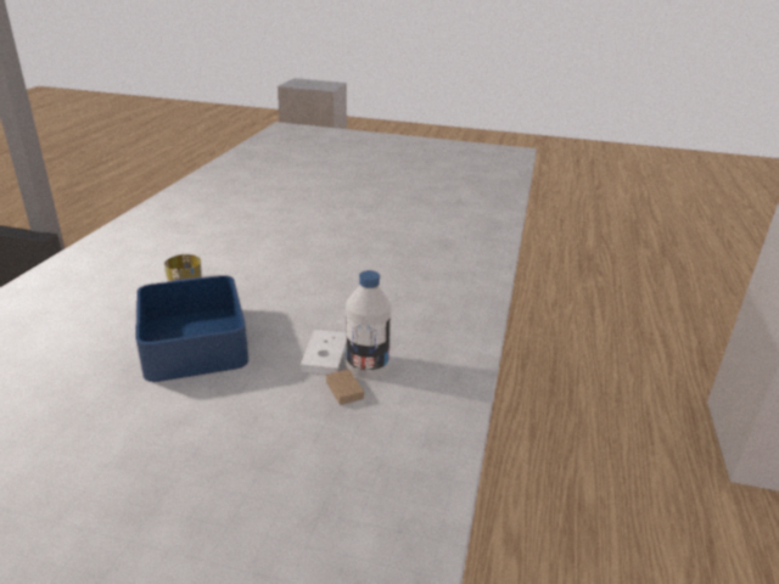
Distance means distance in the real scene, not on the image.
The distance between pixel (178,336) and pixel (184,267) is 210 mm.
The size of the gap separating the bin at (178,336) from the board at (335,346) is 84 mm.
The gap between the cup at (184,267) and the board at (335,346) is 270 mm.
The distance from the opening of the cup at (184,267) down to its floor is 42 mm.
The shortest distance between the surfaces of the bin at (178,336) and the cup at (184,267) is 73 mm.
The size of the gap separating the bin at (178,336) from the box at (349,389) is 129 mm.
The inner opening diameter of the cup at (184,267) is 64 mm.
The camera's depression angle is 29 degrees.
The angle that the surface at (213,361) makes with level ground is 90 degrees.
